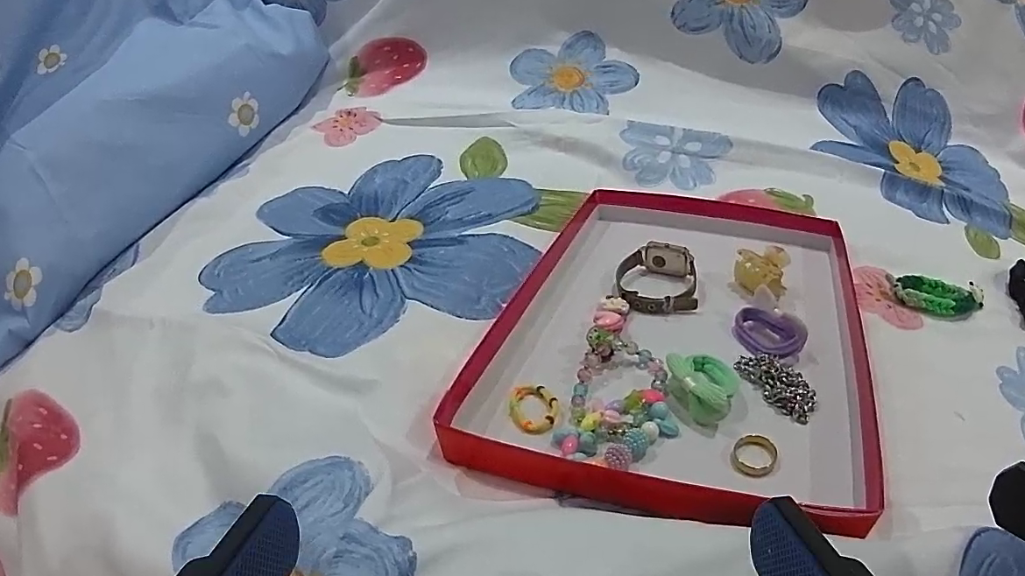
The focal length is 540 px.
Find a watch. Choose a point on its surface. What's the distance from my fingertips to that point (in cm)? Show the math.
Where the fingertips would meet: at (524, 489), depth ≈ 13.1 cm
Watch: at (660, 258), depth ≈ 37.7 cm
Ahead = object depth − fingertip depth = 37.7 − 13.1 = 24.6 cm
Right of the fingertips ≈ 9.7 cm
Down from the fingertips ≈ -9.9 cm
Total distance = √(ahead² + right² + down²) = √(24.6² + 9.7² + (-9.9)²) = 28.2 cm
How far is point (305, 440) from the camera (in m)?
0.25
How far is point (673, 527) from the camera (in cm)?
18.9
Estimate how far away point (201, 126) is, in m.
0.47
